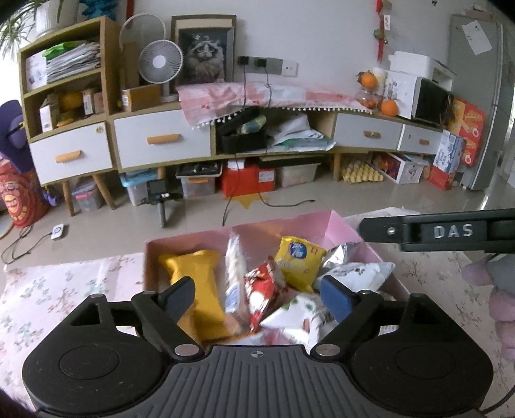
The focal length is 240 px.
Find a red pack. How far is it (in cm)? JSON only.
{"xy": [263, 289], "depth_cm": 19.1}
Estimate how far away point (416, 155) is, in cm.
126.1
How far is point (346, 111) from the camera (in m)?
0.94
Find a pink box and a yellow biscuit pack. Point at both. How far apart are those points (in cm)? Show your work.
Pink box: at (341, 228), depth ≈ 30.9 cm
Yellow biscuit pack: at (300, 261), depth ≈ 26.3 cm
Difference across the image ≈ 7.3 cm
Depth difference = 30.9 - 26.3 = 4.6 cm
Straight-line distance = √(difference across the image² + depth difference²) = √(7.3² + 4.6²) = 8.6 cm
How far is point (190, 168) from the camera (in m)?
0.93
